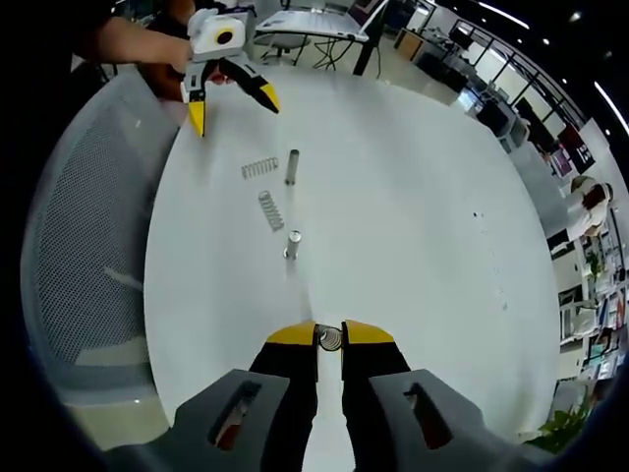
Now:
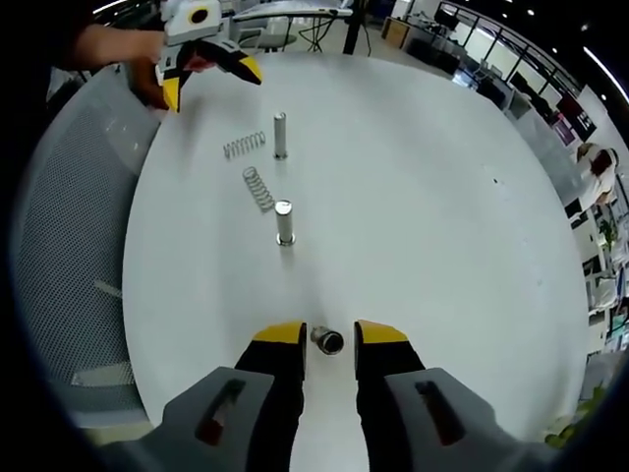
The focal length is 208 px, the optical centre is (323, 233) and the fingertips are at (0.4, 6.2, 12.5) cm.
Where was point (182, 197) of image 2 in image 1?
[202, 207]
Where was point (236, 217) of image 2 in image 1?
[251, 232]
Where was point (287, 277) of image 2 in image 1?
[289, 288]
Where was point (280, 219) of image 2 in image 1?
[291, 244]
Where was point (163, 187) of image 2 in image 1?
[184, 195]
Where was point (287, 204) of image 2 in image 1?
[297, 234]
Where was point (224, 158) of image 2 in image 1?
[241, 177]
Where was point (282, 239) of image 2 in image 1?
[288, 253]
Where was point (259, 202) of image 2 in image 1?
[271, 221]
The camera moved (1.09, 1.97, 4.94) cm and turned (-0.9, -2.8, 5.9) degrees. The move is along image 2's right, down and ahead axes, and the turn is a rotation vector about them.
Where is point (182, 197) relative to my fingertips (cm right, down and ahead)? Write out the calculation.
Same point in image 1: (202, 207)
Lens distortion: too large to triangulate
Depth by eye ≈ 19.3 cm
Right of the camera ≈ -15.9 cm
Down from the camera ≈ -4.0 cm
Offset = (right, down, depth) - fingertips = (-15.9, -4.0, 19.3) - (0.4, 6.2, 12.5) = (-16.3, -10.2, 6.8) cm
Between the fingers? no
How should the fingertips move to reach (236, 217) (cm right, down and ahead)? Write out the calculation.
Same point in image 1: (251, 232)
Lens distortion: too large to triangulate
Depth by eye ≈ 19.3 cm
Right of the camera ≈ -8.7 cm
Down from the camera ≈ -1.5 cm
Offset = (right, down, depth) - fingertips = (-8.7, -1.5, 19.3) - (0.4, 6.2, 12.5) = (-9.1, -7.7, 6.8) cm
Between the fingers? no
